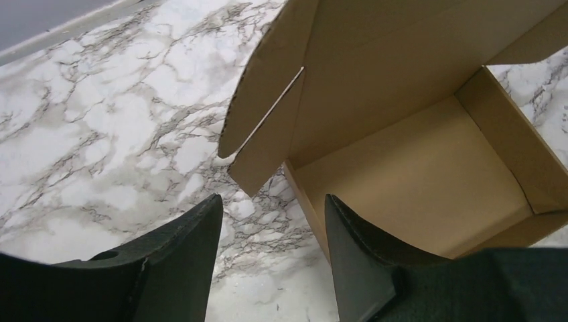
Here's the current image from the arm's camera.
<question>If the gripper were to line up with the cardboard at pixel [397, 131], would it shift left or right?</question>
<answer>Right for the cardboard at pixel [397, 131].</answer>
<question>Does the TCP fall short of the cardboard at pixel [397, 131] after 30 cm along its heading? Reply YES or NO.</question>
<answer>NO</answer>
